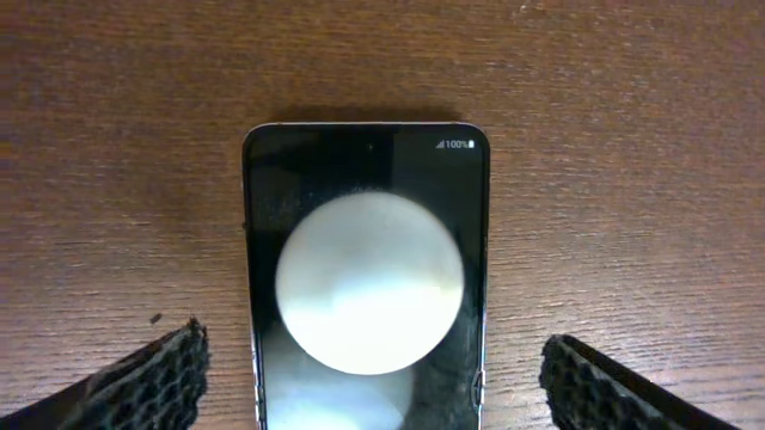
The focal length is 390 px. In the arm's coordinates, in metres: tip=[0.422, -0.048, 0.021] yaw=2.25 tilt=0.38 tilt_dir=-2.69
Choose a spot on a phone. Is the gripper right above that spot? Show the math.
Phone: pixel (372, 376)
Going straight down, the gripper lands at: (373, 321)
Error right in the picture ~ 0.001 m
Error up in the picture ~ -0.018 m
Picture right, in the arm's axes = (cos(yaw), sin(yaw)) = (cos(2.25), sin(2.25)) = (-0.628, 0.778)
Picture up, in the arm's axes = (-sin(yaw), cos(yaw)) = (-0.778, -0.628)
Move = error right * picture right + error up * picture up = 0.001 * (-0.628, 0.778) + (-0.018) * (-0.778, -0.628) = (0.013, 0.012) m
Goal = tip + move = (0.422, -0.048) + (0.013, 0.012) = (0.435, -0.036) m
Length of the move = sqrt(0.013**2 + 0.012**2) = 0.018 m
Lined up (within 0.02 m)? 0.018 < 0.02, so yes
